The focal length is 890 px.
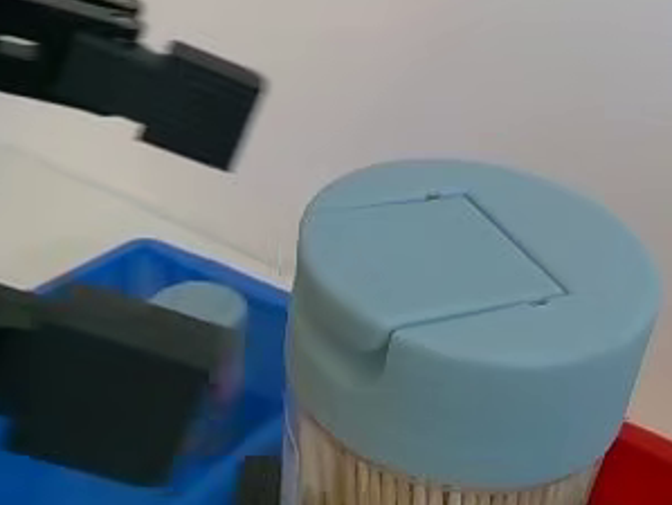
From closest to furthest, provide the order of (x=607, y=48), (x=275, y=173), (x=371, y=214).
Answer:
(x=371, y=214), (x=607, y=48), (x=275, y=173)

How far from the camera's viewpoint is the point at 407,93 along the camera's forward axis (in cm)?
53.6

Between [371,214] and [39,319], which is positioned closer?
[39,319]

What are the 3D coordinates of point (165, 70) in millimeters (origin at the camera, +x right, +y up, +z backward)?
(-33, 36, -174)

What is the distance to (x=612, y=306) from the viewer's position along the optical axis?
0.102m

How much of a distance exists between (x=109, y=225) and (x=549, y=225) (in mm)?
620

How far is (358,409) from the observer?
0.336 ft

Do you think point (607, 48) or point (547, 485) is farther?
point (607, 48)

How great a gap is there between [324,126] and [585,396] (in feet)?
1.628

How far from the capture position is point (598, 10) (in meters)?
0.446

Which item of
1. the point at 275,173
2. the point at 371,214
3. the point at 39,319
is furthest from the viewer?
the point at 275,173

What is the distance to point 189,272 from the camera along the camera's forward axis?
20.32 inches

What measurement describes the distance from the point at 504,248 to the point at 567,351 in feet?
0.059

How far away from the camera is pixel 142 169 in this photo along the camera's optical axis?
71.1cm

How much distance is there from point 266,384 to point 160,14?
0.290 m

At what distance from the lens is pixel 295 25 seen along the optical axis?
0.566 m

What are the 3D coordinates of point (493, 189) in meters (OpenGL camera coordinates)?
(0.022, 0.009, -0.120)

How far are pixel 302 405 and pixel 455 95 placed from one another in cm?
42.7

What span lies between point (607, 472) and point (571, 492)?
33.8cm

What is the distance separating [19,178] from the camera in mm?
753

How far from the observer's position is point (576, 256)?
0.355 ft

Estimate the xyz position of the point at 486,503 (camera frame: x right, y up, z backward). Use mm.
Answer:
(18, -30, -106)
